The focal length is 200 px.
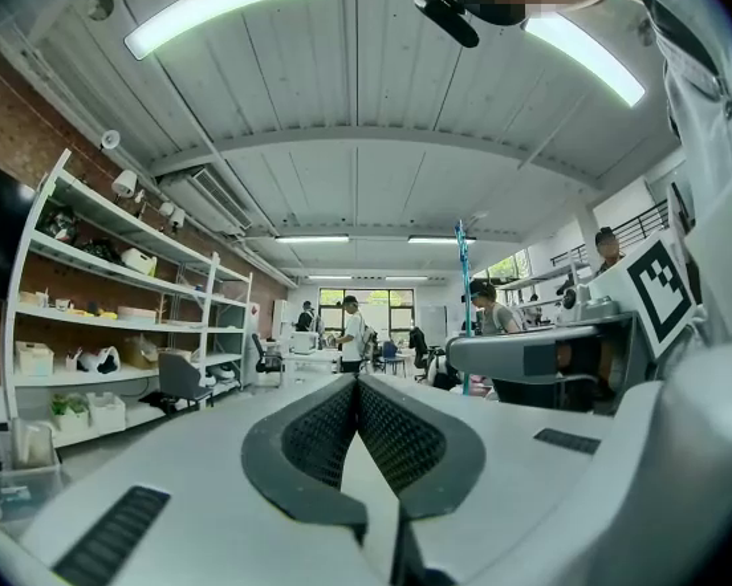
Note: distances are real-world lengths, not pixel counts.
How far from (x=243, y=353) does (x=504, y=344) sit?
396.2 cm

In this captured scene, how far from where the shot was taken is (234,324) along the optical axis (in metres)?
3.23

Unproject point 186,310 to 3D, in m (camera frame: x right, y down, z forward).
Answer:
(-2.724, 0.321, 2.416)

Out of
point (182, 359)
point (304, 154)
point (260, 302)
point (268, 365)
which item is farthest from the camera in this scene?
point (260, 302)

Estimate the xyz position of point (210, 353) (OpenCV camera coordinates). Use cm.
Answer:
(-263.2, 107.9, 283.0)

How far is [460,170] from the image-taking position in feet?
7.11

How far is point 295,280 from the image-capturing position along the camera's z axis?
258.63 inches

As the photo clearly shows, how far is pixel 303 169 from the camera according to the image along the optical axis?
7.065 ft

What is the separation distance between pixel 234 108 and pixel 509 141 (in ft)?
9.39

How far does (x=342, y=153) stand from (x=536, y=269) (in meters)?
10.70

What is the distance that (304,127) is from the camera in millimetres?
1551

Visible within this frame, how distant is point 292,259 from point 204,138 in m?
4.38

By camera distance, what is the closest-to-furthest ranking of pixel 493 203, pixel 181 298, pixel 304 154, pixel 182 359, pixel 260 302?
pixel 182 359
pixel 304 154
pixel 181 298
pixel 493 203
pixel 260 302

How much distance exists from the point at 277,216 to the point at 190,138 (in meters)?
1.94

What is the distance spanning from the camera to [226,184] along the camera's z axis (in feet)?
7.28

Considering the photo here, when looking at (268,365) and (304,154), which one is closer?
(304,154)

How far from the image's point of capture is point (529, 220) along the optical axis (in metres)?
3.19

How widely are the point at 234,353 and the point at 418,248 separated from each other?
4.56m

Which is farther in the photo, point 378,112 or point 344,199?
point 344,199

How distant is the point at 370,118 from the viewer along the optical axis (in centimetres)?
152.2

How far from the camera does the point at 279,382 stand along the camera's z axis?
12.722 feet

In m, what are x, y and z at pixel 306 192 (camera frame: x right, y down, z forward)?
(-0.852, -1.457, 2.635)
